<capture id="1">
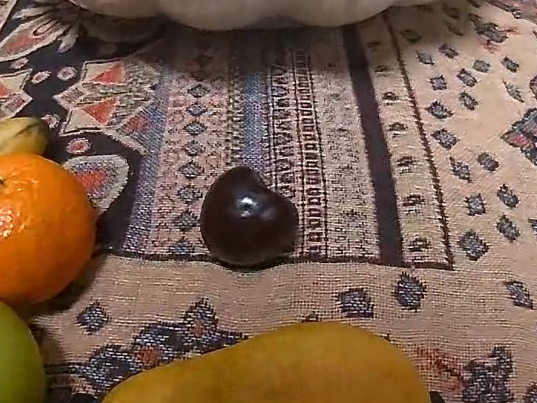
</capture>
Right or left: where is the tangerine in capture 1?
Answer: left
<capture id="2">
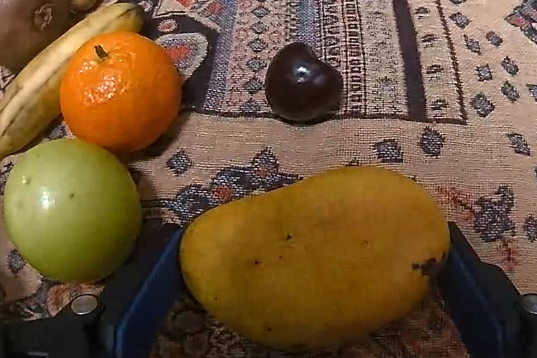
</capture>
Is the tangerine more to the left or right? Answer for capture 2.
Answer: left
